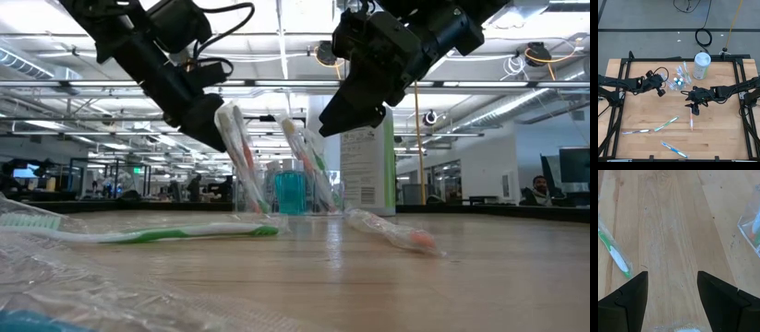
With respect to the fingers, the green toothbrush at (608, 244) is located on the left.
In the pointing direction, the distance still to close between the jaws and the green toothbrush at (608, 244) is 15.7 cm.
